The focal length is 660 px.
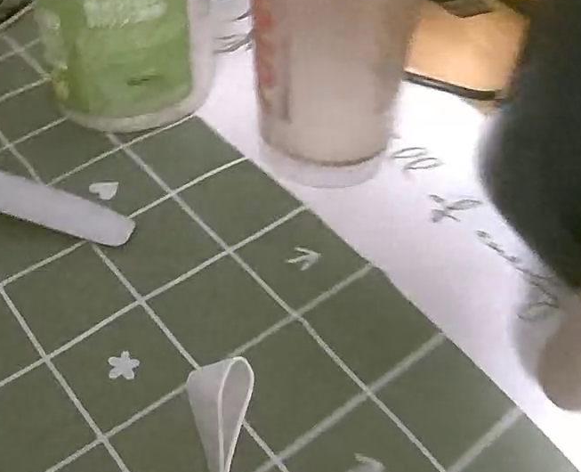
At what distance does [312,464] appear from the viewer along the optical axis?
0.806 ft

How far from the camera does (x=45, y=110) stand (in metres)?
0.380

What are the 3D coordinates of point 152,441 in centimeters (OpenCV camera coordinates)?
(-5.3, 7.9, 24.6)

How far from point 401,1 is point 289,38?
52mm

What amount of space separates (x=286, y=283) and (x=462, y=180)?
0.125 metres

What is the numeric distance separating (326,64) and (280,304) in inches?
4.29

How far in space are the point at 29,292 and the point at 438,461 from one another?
19.4 centimetres

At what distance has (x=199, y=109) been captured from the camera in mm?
386

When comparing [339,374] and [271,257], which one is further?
[271,257]

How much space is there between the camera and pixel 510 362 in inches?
11.22

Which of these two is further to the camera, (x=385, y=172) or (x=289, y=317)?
(x=385, y=172)

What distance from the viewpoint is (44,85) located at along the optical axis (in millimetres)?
399

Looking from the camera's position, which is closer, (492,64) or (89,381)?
(89,381)

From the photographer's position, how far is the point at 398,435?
0.257 m

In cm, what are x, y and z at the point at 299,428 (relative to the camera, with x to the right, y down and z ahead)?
(0.4, 7.5, 25.6)

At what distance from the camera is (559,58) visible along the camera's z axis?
268mm

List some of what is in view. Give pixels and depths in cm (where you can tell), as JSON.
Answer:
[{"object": "green jar", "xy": [130, 39], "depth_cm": 32.4}, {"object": "thin white strip", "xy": [223, 422]}, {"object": "shaker bottle", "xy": [334, 12], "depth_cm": 27.2}]

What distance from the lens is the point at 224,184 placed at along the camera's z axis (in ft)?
1.129
